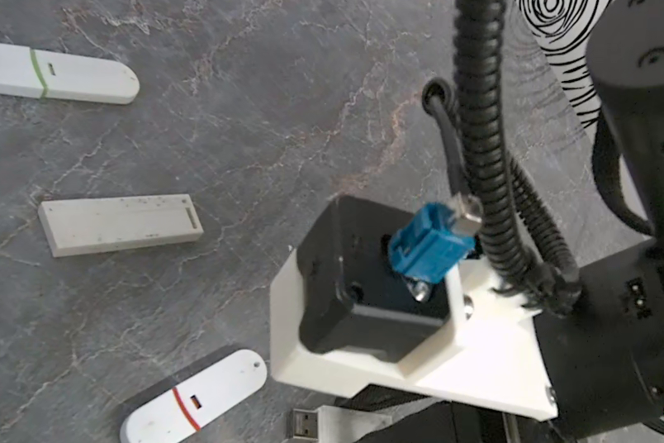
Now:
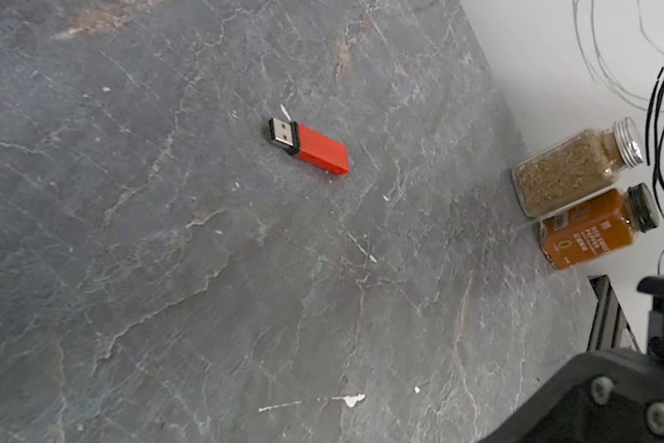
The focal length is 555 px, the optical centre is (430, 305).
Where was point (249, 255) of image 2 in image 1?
hidden
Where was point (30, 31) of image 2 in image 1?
[314, 196]
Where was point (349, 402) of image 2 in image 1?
out of view
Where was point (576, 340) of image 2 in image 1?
out of view
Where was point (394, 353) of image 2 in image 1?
out of view
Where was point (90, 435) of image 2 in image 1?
out of view
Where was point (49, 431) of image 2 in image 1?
out of view
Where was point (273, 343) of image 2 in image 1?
hidden
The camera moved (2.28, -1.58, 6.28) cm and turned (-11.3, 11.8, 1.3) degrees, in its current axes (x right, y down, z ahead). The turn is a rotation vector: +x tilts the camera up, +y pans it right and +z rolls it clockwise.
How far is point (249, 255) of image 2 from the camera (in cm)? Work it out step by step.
Same point in image 1: hidden, so can't triangulate
Estimated depth ≈ 25.6 cm
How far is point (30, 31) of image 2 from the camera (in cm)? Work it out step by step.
Same point in image 1: (314, 196)
Lens distortion: small, but non-square pixels can throw off triangulation
Estimated depth ≈ 20.3 cm
